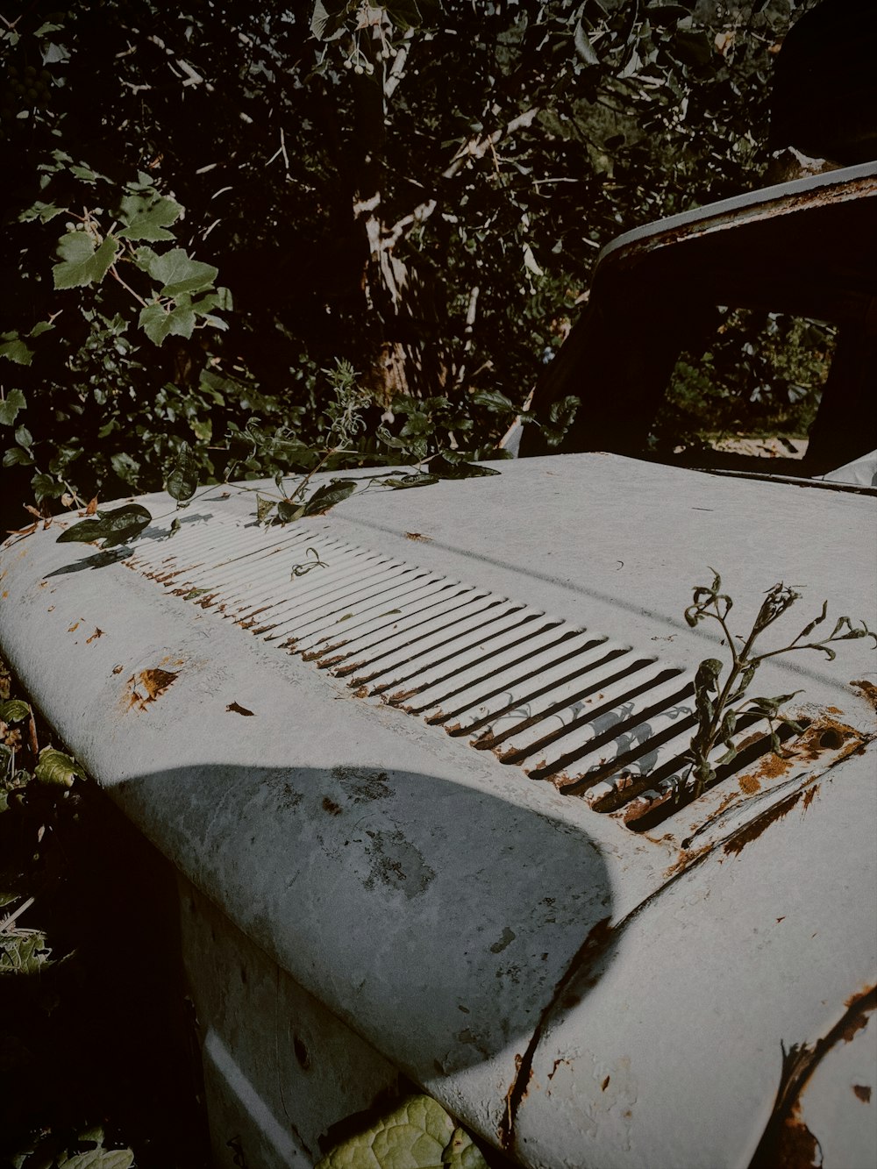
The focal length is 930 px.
camera to pixel x=360, y=736 distance pls
Roughly is fine.
=> 0.62 metres
In this photo, does pixel x=51, y=889 lie less than 2 metres from the point the shot was taken from? Reply YES or NO.
=> YES
Which is the closer of the two, the green leaf located at x=109, y=526 or pixel x=816, y=45?
=> the green leaf located at x=109, y=526
depth from camera for pixel x=553, y=440
Roughly is fine.
=> 1.43 metres
